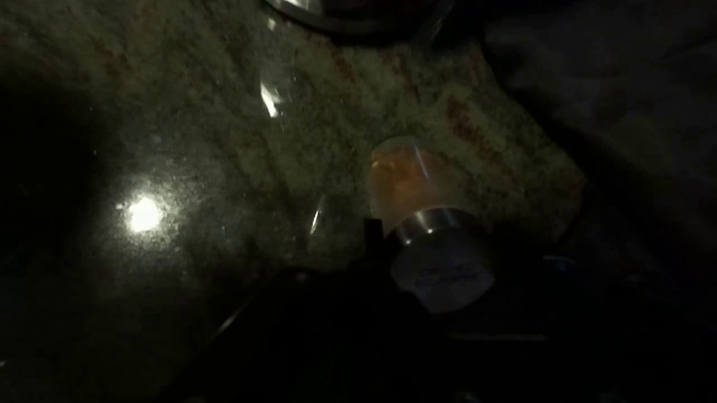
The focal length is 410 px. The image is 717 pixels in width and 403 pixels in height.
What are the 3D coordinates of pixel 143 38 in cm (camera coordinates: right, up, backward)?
(-14.6, 11.0, -27.5)

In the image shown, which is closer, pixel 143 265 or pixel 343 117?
pixel 143 265

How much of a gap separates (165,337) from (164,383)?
0.029 metres

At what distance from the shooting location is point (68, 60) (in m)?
0.262

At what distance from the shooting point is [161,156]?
0.889 ft

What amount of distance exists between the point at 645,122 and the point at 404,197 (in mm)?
242

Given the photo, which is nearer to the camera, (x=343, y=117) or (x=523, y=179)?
(x=343, y=117)

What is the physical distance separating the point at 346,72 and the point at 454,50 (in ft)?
0.308

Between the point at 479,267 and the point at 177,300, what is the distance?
0.203 metres

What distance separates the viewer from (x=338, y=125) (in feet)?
0.999

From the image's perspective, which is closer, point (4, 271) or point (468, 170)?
point (4, 271)

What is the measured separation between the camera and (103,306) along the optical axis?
0.255m

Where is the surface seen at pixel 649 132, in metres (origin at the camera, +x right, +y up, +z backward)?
(0.209, 0.051, -0.298)

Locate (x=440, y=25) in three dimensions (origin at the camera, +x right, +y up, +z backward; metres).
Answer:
(0.063, 0.144, -0.333)

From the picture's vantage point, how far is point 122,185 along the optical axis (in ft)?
0.864

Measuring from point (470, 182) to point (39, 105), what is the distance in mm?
299

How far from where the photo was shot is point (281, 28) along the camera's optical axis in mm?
300

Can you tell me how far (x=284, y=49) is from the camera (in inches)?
11.78

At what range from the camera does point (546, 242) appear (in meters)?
0.342

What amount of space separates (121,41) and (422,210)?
0.798ft

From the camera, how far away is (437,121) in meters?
0.326
